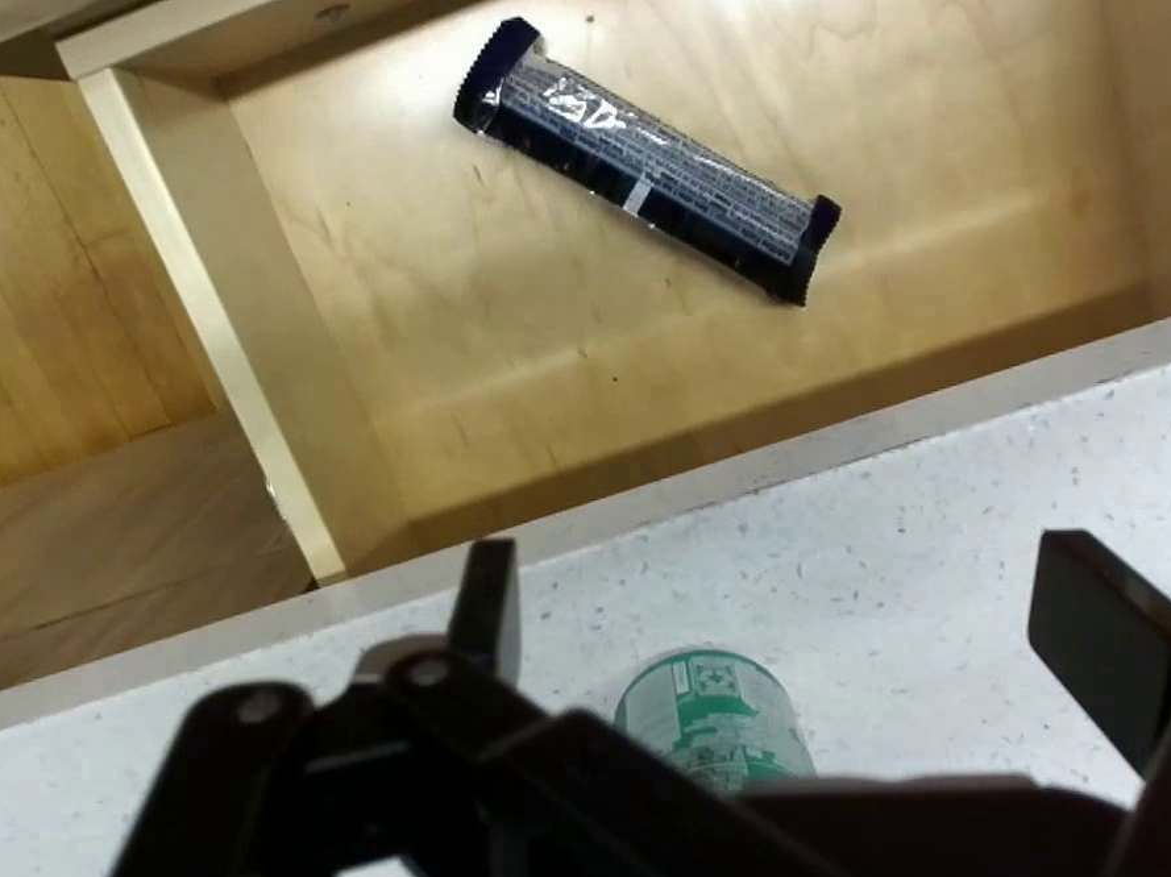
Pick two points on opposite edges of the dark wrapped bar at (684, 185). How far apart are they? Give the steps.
True size ≈ 15.5 cm
Edge pixels: (474, 61), (816, 263)
Size in the image = sqrt((816 - 474)^2 + (263 - 61)^2) = 397 px
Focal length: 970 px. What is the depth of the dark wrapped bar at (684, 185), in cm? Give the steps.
Depth = focal length * true size / size in the image = 970 * 15.5 / 397 = 37.9 cm
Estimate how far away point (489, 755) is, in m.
0.095
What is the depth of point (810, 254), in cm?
38.8
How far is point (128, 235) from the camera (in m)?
1.110
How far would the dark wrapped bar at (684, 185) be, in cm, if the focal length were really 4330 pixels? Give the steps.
Depth = focal length * true size / size in the image = 4330 * 15.5 / 397 = 169.1 cm
